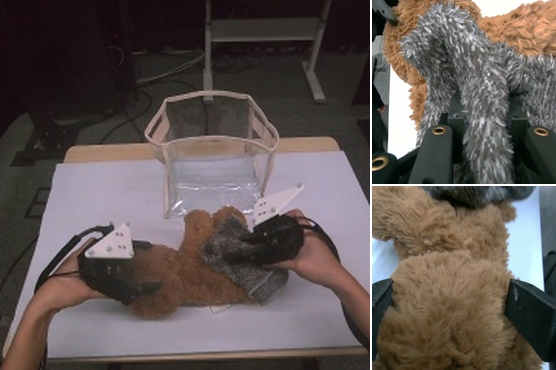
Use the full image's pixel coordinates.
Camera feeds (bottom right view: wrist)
Prompt: What is the distance between the camera and pixel 429,228?
Response: 14.3 centimetres

Prompt: Identify whichever of pixel 522,265 and pixel 455,319 lies farther from the camera.
Response: pixel 522,265

Prompt: Which one is farther, camera-wise: pixel 391,345 or pixel 382,253?
Response: pixel 382,253

Prompt: What's the depth to pixel 543,287?
Response: 25.7 centimetres

